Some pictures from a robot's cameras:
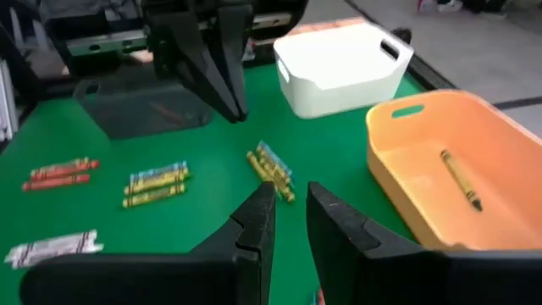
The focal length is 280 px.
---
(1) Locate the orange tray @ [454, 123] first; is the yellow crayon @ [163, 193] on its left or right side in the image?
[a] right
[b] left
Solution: b
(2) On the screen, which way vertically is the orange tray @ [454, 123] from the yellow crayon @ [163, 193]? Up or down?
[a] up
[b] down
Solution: a
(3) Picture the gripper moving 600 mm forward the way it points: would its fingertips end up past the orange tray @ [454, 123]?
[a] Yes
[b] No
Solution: a
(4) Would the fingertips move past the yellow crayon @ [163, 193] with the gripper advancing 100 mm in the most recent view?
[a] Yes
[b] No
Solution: b
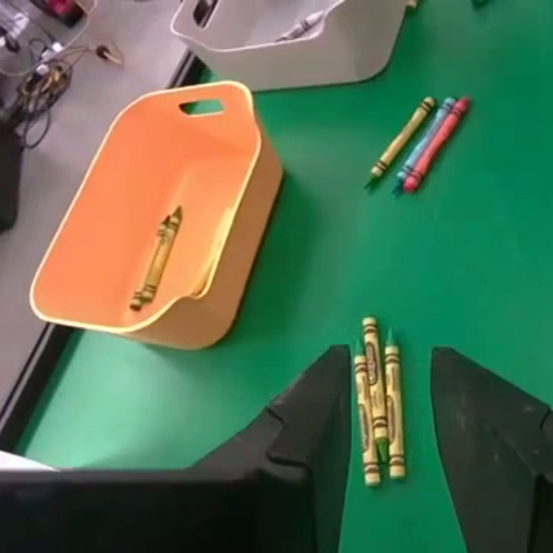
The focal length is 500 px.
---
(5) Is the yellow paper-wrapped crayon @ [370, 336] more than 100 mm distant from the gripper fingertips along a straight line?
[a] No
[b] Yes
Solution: b
